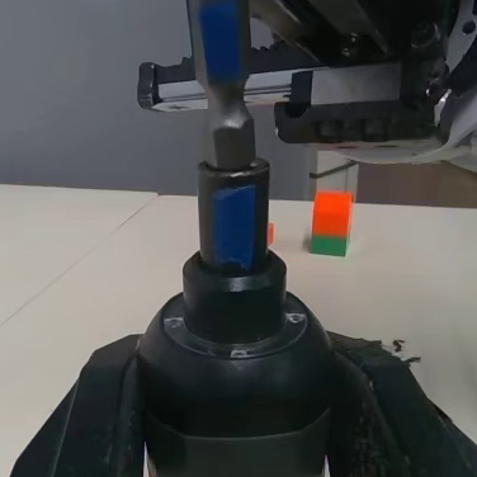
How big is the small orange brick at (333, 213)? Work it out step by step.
True size ≈ 3.2 cm
Edges: (314, 212), (351, 214)
Size in the image = √((351 − 314)² + (214 − 212)²) = 37 px
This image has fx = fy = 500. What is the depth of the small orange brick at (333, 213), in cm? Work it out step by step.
Depth = focal length × true size / size in the image = 500 × 3.2 / 37 = 43.2 cm
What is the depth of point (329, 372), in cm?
7.9
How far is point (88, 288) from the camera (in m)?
0.43
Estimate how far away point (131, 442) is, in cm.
7.3
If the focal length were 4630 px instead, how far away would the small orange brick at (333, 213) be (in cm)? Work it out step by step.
Depth = focal length × true size / size in the image = 4630 × 3.2 / 37 = 400.4 cm
